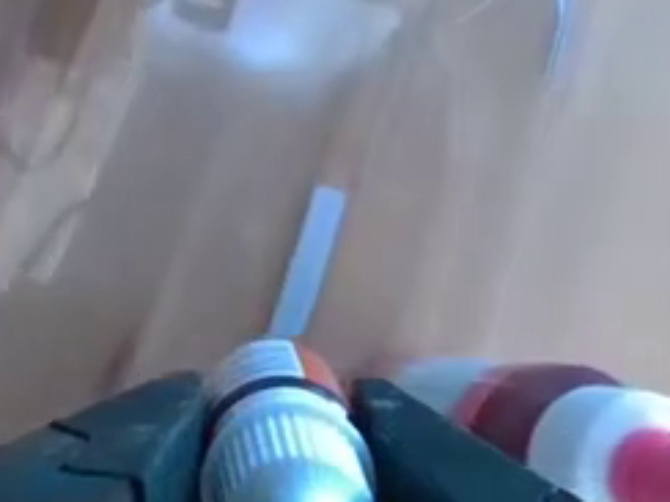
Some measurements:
Input: Need to know the nearer one: point (663, 231) or point (42, 464).
Output: Point (42, 464)
Input: Guess how far point (122, 223) is from the lens. (Unit: inches)
Output: 9.0 in
Input: What's the camera's distance to point (350, 113) in inches?
Output: 10.0 in
